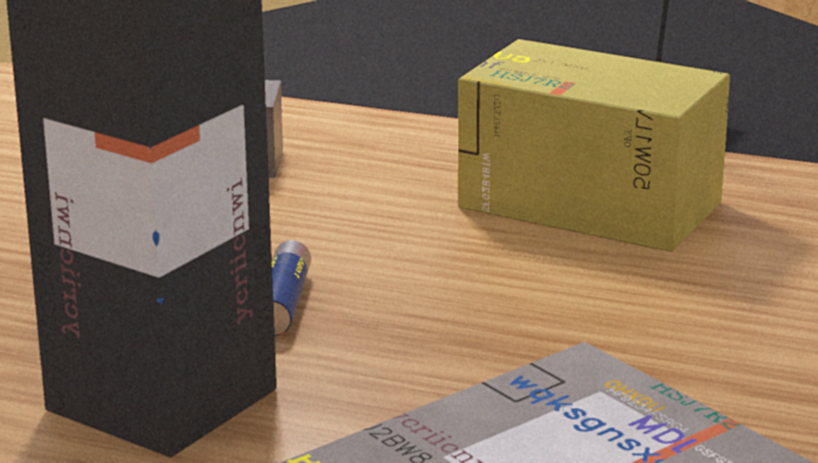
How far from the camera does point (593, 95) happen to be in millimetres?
957

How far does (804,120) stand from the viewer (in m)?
1.123

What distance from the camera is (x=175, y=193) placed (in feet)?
2.445

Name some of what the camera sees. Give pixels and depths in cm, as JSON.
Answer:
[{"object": "battery", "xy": [288, 281], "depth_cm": 89.3}]

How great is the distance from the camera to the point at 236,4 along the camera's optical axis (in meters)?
0.750

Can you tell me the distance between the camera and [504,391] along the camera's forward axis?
2.591 feet

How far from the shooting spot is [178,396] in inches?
30.60

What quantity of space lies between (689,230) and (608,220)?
42 millimetres

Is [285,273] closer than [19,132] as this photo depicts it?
No

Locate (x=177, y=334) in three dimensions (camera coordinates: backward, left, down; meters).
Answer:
(-0.767, 0.091, 0.040)

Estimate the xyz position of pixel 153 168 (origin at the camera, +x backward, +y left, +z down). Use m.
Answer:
(-0.731, 0.096, -0.024)

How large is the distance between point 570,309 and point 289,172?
0.714 feet

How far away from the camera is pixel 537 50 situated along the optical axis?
1.018 m

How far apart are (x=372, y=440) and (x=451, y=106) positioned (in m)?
0.423

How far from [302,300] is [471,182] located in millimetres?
133

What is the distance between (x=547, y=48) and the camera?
1021 millimetres

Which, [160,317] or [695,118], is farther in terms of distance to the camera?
[695,118]

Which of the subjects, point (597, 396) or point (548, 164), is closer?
point (597, 396)
